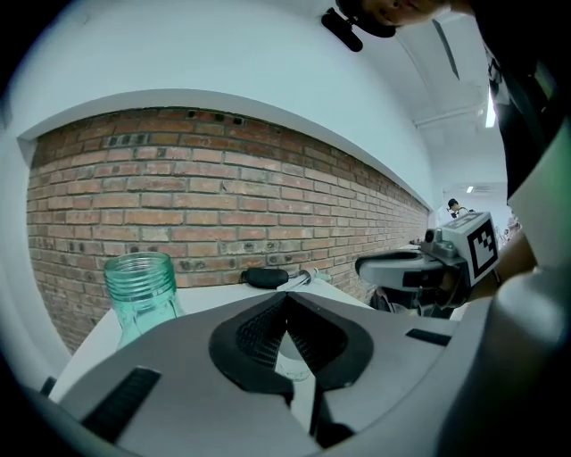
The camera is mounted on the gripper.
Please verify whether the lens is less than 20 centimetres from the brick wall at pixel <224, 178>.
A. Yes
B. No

B

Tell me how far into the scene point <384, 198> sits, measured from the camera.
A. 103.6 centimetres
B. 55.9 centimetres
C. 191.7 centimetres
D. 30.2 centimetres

A

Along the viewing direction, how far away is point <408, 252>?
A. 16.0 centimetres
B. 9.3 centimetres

A

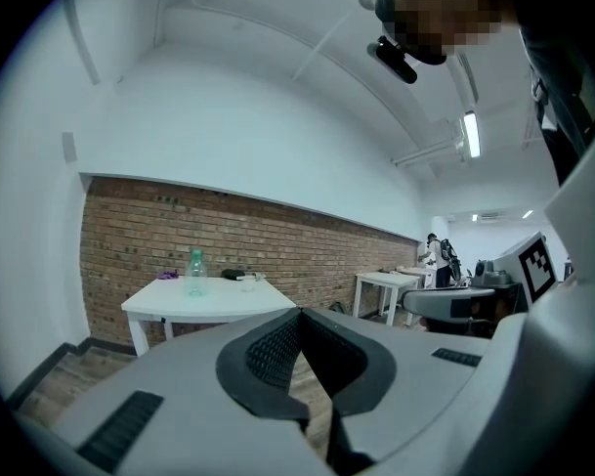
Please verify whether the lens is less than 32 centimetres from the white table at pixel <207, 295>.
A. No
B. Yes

A

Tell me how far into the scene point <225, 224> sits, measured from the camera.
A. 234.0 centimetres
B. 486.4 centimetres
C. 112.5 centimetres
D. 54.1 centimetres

C

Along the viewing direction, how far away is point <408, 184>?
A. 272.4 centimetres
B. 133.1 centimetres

A

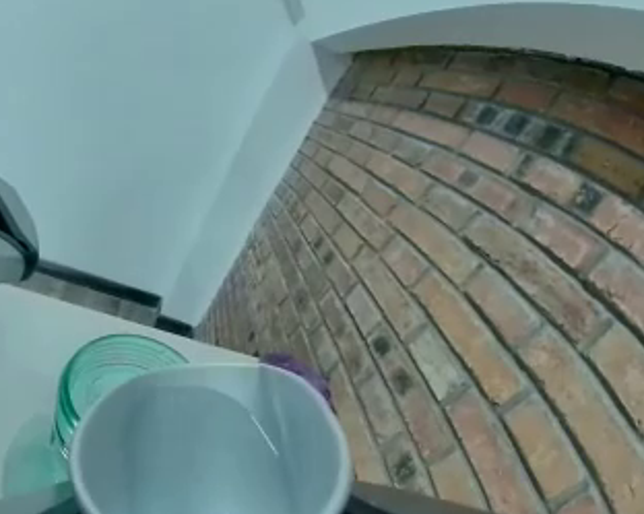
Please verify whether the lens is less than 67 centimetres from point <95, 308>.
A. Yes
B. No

B

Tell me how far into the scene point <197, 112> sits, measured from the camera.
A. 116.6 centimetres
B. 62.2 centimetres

A

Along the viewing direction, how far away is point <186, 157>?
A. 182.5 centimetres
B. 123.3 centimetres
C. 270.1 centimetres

B

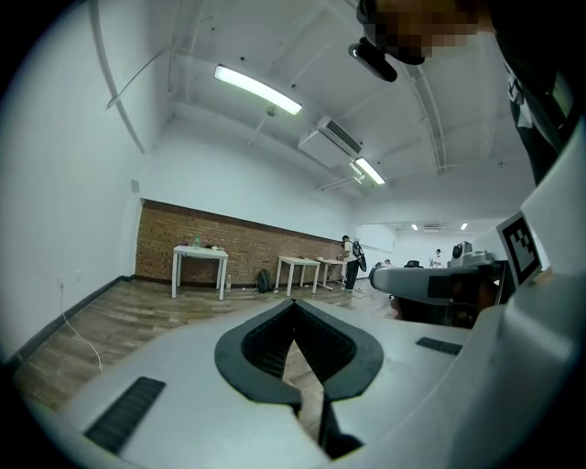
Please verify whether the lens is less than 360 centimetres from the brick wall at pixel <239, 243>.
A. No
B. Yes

B

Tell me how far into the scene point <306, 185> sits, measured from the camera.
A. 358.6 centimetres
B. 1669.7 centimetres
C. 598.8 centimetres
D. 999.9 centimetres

A

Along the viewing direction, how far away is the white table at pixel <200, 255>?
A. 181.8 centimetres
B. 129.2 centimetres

A

